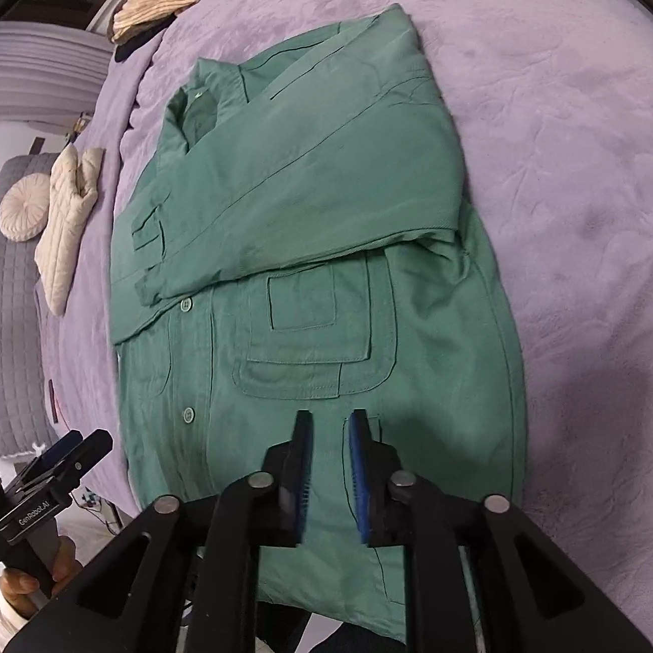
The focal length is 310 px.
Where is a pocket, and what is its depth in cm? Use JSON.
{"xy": [315, 329], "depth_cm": 18.9}
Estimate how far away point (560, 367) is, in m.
0.110
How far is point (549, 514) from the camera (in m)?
0.109
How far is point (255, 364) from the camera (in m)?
0.217
